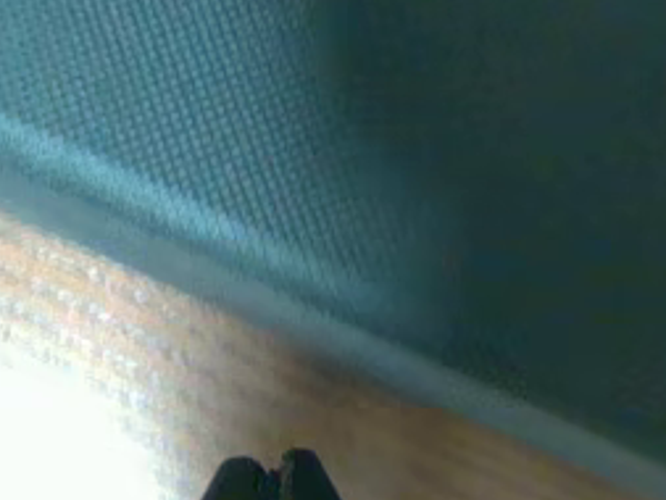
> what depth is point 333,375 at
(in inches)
Looking through the camera, point 333,375 is about 6.1 in away.
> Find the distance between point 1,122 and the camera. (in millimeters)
Looking through the camera, point 1,122 is about 85 mm away.
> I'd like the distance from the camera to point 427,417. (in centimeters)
Point 427,417 sits 15.8 cm from the camera.
